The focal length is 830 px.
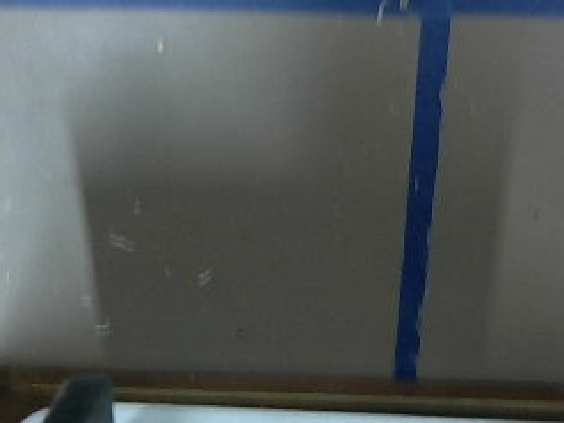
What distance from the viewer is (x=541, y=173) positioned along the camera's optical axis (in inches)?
11.61

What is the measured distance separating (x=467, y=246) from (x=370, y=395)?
74 mm

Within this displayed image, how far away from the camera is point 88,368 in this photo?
0.359m

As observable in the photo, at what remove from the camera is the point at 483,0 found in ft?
0.883

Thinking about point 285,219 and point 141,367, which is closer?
point 285,219

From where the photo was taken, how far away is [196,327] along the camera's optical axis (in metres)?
0.342

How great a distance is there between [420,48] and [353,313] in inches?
4.35

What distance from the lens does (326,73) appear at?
11.27 inches

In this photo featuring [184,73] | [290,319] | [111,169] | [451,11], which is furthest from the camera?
[290,319]

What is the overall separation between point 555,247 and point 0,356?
23.3 centimetres

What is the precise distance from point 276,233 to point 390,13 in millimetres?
94

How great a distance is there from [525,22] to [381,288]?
0.377 feet

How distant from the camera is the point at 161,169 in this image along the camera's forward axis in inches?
12.23

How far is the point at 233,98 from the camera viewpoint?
0.965 ft

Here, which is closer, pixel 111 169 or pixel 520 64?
pixel 520 64

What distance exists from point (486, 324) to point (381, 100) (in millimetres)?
102

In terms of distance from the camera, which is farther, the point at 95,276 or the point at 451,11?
the point at 95,276

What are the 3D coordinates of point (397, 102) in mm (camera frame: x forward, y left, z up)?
(288, -40, 38)

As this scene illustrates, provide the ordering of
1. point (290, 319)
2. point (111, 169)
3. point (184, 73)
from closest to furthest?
point (184, 73)
point (111, 169)
point (290, 319)

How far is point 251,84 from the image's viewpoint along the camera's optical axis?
0.291 meters

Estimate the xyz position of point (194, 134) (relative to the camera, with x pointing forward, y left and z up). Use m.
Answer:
(0.302, 0.032, 0.028)

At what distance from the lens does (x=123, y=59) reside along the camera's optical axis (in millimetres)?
292

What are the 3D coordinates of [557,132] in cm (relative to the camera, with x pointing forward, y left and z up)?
(28.7, -9.6, 2.8)
